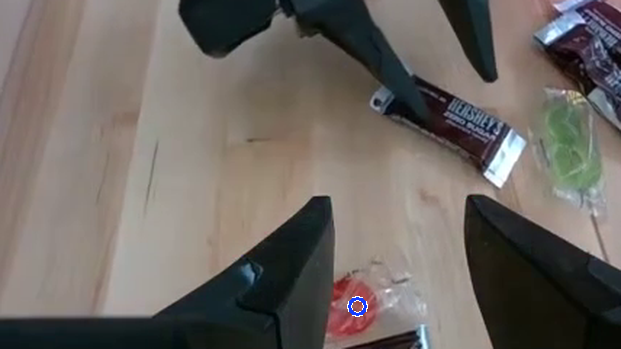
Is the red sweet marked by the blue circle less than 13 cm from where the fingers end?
Yes.
